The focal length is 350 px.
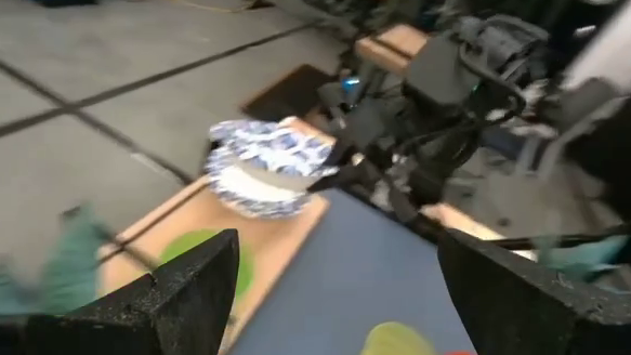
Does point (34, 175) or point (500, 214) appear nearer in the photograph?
point (34, 175)

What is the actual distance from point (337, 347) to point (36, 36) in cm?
313.4

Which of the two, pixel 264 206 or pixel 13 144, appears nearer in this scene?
pixel 264 206

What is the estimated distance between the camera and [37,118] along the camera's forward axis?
74.82 inches

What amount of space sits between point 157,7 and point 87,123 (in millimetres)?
2441

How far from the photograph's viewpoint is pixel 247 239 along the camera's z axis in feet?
1.965

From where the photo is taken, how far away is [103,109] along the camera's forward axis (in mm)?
2180

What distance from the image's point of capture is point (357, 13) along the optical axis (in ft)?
15.573

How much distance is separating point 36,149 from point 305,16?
13.998 ft

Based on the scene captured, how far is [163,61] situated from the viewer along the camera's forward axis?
2.984m

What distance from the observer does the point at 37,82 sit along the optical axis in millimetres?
2136

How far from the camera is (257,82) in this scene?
11.176ft

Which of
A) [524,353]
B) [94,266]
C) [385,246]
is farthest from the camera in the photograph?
[385,246]

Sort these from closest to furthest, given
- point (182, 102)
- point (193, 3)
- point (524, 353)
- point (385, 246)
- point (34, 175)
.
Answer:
point (524, 353) < point (385, 246) < point (34, 175) < point (182, 102) < point (193, 3)

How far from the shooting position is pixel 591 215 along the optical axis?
3.057 metres

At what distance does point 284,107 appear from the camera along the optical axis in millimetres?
3142

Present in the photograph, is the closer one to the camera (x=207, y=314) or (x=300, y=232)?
(x=207, y=314)

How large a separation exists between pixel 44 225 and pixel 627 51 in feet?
13.095

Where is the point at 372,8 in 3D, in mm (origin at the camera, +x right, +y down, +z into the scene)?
(744, -2205, 4609)

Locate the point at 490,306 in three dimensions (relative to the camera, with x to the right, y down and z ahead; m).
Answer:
(0.041, 0.030, 0.082)

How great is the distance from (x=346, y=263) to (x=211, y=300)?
2.149ft

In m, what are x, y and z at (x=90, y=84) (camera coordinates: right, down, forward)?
(-1.523, -0.626, 2.334)

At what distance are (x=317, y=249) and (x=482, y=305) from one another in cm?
63.8
